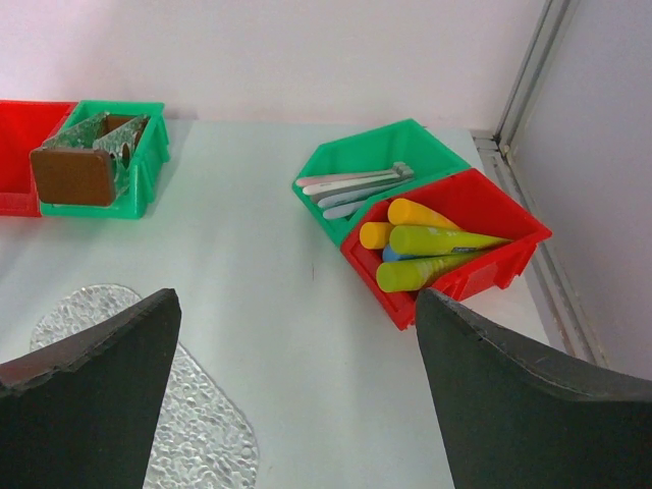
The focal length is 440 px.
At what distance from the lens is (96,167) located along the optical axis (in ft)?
1.440

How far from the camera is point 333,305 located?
0.476 m

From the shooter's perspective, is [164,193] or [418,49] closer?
[164,193]

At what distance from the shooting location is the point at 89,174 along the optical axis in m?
0.442

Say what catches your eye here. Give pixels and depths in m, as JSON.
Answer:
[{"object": "tubes", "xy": [432, 241], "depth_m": 0.434}, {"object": "red bin", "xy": [513, 227], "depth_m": 0.477}, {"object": "green bin", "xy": [392, 133], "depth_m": 0.597}]

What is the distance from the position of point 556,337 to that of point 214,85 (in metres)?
0.589

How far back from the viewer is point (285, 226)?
55.4cm

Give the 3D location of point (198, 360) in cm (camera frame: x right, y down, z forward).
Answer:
(-12.6, 11.4, 42.2)

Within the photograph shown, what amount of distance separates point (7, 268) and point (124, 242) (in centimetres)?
13.4

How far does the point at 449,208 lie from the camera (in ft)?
1.723

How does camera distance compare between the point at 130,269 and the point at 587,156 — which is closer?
the point at 130,269

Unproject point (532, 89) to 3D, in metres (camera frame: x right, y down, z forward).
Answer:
(0.309, -0.234, 0.678)

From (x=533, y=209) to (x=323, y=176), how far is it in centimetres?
32.2

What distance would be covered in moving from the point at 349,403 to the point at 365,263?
0.467 feet

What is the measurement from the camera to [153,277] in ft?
1.600

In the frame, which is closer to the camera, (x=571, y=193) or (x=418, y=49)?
(x=571, y=193)

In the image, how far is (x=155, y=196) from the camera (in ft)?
1.905

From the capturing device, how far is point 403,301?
1.393 ft
